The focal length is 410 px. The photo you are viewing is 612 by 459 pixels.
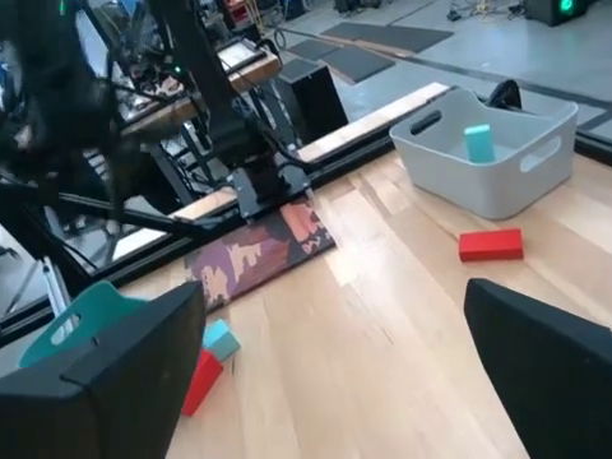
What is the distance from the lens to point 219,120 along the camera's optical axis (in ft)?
1.99

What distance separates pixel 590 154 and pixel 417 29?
4235 millimetres

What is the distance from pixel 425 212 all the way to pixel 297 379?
0.27 metres

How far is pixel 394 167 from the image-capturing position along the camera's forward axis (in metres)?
0.65

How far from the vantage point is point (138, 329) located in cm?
7.4

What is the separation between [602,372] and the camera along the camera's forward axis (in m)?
0.07

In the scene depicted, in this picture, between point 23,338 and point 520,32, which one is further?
point 520,32

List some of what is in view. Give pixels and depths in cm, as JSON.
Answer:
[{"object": "cyan block", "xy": [222, 341], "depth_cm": 45.9}]

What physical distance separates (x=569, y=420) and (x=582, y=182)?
0.48m

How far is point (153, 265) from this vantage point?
0.69m

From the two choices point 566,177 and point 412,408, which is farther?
point 566,177

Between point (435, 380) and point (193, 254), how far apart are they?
0.44 m

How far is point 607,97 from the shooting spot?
2.07 meters

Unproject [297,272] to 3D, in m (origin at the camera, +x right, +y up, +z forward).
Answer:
(-0.011, -0.055, 0.539)

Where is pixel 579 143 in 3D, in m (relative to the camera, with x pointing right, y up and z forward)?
(0.330, 0.104, 0.494)

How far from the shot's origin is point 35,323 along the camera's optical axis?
696 millimetres

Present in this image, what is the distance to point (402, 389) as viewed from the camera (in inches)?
13.99
